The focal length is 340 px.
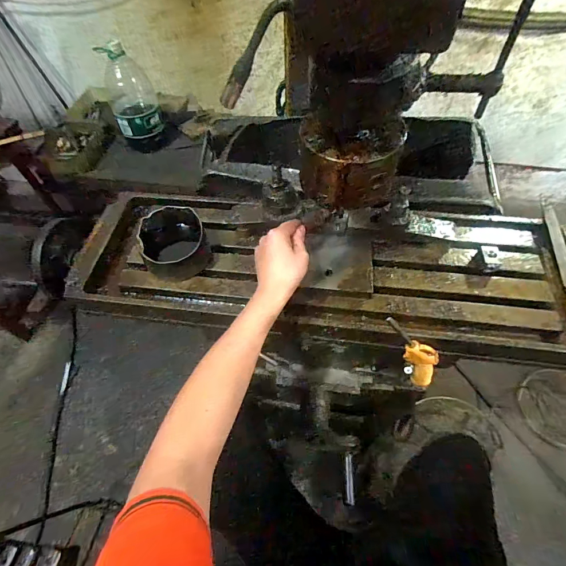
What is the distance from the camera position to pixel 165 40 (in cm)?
151.3

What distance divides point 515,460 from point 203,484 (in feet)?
4.331

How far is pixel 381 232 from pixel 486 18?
4.054 feet

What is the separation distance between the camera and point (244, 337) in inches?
14.62

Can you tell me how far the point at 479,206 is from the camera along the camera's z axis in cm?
59.7

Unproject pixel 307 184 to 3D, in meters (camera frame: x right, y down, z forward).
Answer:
(0.035, -0.147, 0.517)

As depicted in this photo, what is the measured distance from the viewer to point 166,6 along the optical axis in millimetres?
1440

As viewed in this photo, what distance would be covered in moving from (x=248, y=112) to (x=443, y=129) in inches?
45.21

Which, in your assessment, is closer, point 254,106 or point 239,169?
point 239,169

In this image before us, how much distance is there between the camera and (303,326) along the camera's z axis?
548mm

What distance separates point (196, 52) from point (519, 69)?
1327 millimetres

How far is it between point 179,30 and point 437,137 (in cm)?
137.3

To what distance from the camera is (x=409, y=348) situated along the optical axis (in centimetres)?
48.5

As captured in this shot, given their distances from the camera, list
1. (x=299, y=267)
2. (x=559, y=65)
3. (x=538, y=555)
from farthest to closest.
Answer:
(x=559, y=65) > (x=538, y=555) > (x=299, y=267)

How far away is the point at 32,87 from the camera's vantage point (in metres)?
1.696

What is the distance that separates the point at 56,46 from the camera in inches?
60.05

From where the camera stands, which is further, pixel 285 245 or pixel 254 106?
pixel 254 106

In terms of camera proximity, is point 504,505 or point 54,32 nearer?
point 504,505

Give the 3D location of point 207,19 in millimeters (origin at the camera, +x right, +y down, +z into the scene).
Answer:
(-318, -1100, 1439)

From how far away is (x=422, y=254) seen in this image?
54.7cm

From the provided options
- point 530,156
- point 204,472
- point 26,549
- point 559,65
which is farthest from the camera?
point 530,156

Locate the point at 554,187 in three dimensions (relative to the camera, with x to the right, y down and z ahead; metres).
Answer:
(1.362, -0.480, 1.786)

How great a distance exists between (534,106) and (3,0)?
2.281m
